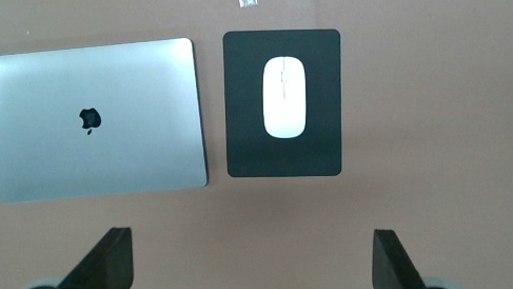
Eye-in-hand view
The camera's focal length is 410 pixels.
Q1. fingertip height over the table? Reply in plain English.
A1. To bring its tips level with the table, the hand must descend 16.1 in.

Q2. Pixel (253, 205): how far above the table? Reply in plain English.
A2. Pixel (253, 205) is 0.0 in above the table.

